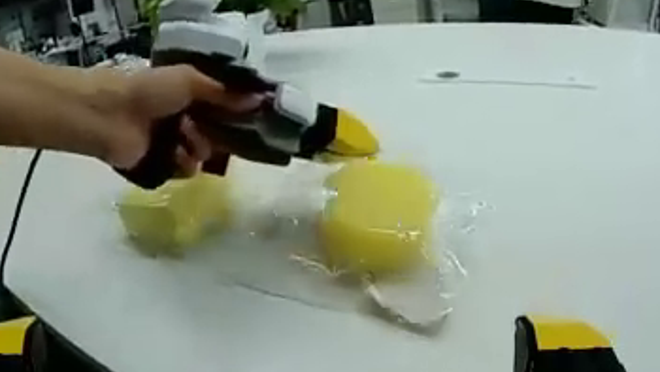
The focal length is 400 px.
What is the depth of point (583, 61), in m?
0.570
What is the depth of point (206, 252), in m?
0.306
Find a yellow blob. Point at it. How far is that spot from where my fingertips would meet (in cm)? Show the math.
Where the fingertips would meet: pixel (313, 311), depth ≈ 12.8 cm
Yellow blob: pixel (379, 212), depth ≈ 24.6 cm
Forward = object depth - fingertip depth = 24.6 - 12.8 = 11.8 cm
Right of the fingertips ≈ 5.2 cm
Down from the fingertips ≈ -1.5 cm
Total distance = sqrt(forward^2 + right^2 + down^2) = sqrt(11.8^2 + 5.2^2 + (-1.5)^2) = 13.0 cm
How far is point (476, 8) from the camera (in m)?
2.738
